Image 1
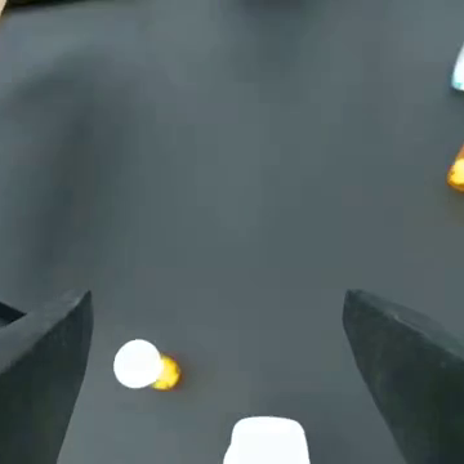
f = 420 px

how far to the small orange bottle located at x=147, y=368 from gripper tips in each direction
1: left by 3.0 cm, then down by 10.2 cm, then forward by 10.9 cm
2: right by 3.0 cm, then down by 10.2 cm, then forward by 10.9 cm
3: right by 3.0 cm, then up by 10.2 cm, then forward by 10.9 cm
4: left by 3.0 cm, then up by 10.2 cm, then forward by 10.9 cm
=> 1
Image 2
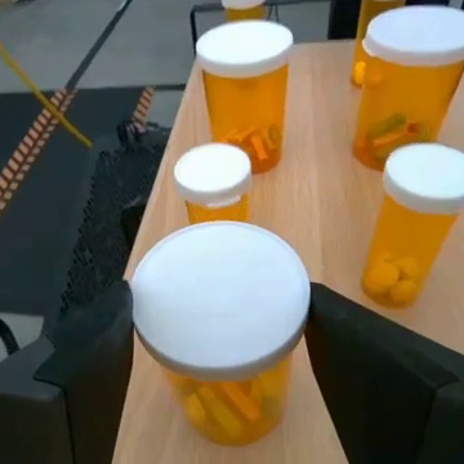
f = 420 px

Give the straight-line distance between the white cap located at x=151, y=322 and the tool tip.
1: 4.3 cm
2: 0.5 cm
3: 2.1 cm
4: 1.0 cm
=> 3
